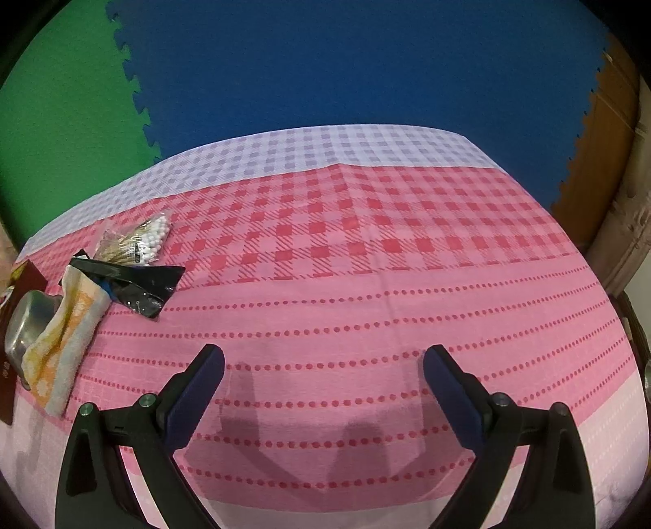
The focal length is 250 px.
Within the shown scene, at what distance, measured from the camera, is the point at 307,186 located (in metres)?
0.24

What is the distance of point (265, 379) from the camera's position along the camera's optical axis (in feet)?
0.39

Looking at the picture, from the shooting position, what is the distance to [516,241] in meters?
0.17

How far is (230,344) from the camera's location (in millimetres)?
132

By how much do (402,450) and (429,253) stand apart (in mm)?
129

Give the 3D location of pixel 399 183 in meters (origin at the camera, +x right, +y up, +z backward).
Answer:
(0.077, 0.093, -0.235)

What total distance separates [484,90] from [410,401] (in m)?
0.50

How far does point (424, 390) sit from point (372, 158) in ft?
0.86

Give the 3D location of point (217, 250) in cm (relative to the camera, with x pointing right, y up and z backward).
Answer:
(-8.4, 2.0, -18.8)

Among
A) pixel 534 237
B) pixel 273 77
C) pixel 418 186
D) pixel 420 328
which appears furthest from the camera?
pixel 273 77

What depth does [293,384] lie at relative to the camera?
0.12m

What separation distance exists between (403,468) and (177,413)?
0.311 ft

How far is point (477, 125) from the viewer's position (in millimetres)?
342

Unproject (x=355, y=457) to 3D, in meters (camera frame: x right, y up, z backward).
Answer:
(0.014, -0.080, -0.089)

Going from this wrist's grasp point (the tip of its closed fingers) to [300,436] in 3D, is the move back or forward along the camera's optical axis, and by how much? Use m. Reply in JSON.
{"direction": "back", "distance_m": 0.032}

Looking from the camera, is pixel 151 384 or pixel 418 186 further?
pixel 418 186

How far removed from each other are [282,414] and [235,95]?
0.42 metres

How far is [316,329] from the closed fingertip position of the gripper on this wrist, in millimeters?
10

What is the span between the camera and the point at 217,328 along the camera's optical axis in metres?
0.14

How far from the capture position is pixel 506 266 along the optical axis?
152 millimetres

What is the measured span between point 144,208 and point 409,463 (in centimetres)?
37.2

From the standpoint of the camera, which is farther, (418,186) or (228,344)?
(418,186)

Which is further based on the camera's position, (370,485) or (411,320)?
(411,320)

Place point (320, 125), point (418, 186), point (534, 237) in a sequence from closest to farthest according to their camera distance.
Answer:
point (534, 237), point (418, 186), point (320, 125)

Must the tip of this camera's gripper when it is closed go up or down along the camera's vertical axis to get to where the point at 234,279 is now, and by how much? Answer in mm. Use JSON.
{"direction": "up", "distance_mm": 34}

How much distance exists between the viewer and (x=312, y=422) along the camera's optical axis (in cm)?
10.2

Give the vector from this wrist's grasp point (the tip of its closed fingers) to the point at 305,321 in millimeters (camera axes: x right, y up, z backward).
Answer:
(-11, 11, -10)
